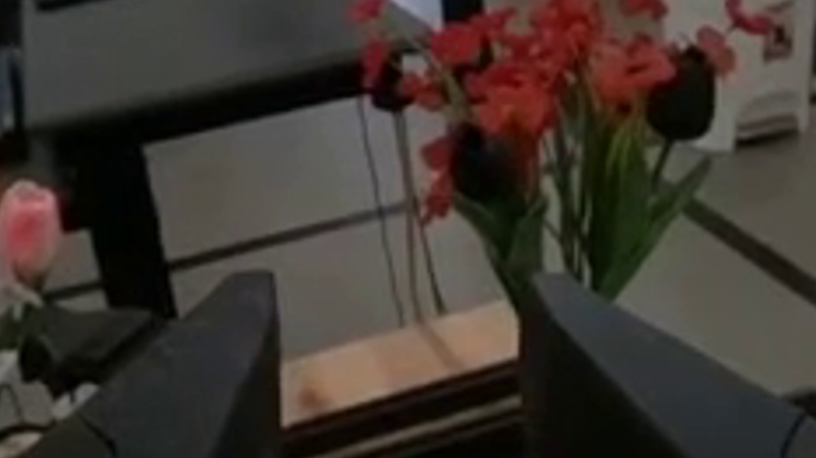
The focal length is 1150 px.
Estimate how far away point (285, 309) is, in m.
2.671
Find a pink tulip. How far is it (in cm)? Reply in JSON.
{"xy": [29, 229], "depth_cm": 56.5}
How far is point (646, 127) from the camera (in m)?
0.582
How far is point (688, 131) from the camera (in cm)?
57.6
